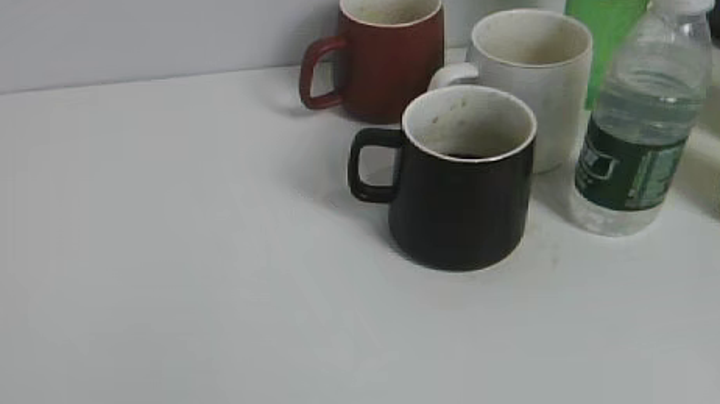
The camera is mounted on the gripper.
From this photo, how wide is the cup near 455,195?
Options: 114 millimetres | 76 millimetres | 172 millimetres | 50 millimetres
Answer:
114 millimetres
The cup near 455,195 — depth?
Options: 455 millimetres | 227 millimetres | 56 millimetres | 113 millimetres
Answer:
455 millimetres
